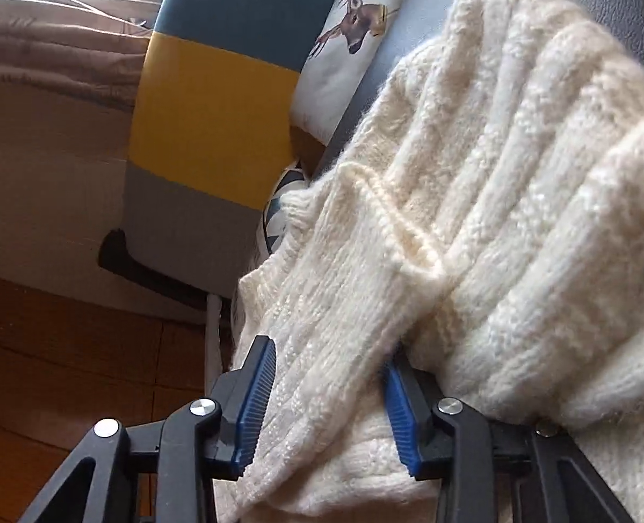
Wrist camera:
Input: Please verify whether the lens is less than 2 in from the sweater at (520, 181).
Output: no
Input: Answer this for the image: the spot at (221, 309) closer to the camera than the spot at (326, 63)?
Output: no
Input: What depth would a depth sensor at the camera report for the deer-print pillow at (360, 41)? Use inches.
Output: about 18.0 in
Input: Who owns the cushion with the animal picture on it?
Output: Can't tell from the photo.
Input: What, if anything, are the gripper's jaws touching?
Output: Apparently a cream knitted fabric.
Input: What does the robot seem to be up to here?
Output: It seems to be handling a cream knitted garment or cloth, perhaps to pick it up or fold it.
